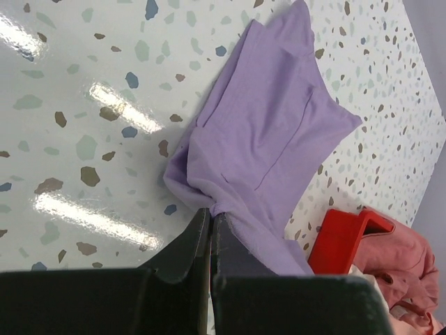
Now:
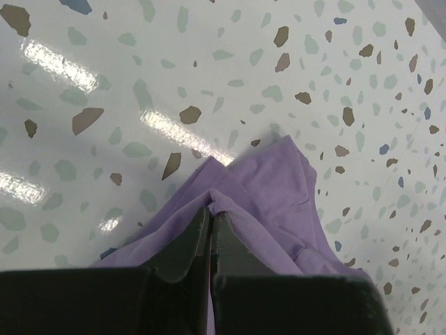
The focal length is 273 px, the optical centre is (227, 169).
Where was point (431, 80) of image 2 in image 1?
[387, 3]
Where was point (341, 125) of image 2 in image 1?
[343, 13]
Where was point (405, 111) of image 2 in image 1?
[374, 18]
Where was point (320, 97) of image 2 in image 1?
out of view
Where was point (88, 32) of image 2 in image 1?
out of view
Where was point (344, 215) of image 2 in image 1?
[341, 79]
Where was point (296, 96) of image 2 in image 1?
out of view
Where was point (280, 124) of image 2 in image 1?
out of view
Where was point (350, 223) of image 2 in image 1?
[344, 87]
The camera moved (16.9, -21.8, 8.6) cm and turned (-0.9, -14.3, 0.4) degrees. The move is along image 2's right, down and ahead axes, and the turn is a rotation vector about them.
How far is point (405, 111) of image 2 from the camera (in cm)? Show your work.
Match in image 1: (374, 18)
Lens distortion: small
Without the rotation = (374, 18) rotated by (0.9, 14.3, -0.4) degrees = (479, -20)
Parallax in y = -20 - 111 = -131 px
Pixels from centre = -20 - 169 = -189 px
Depth = (focal length · move down - pixels from centre · move ahead) / parallax = (273 · (-21.8) - (-189) · 8.6) / (-131) = (-5951.4 - (-1625.4)) / (-131) = -4326 / (-131) = 33.0 cm
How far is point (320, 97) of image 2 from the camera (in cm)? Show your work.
Match in image 1: out of view, so can't triangulate
Depth ≈ 27.4 cm
